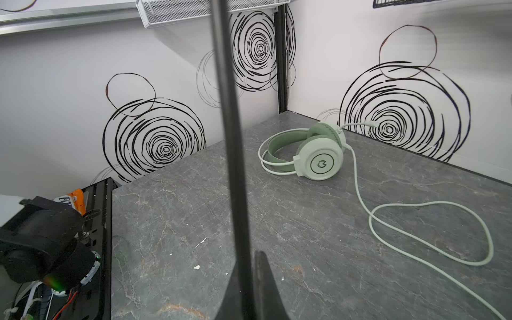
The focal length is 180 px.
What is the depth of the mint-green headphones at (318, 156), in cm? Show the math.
Real span: about 14.2 cm
Endpoints: (318, 122), (318, 180)
Apparent span = 180 - 122 = 58 px
Depth = focal length * real span / apparent span = 180 * 14.2 / 58 = 44.1 cm
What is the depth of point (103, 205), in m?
0.475
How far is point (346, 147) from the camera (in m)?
0.424
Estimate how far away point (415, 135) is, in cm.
48.8
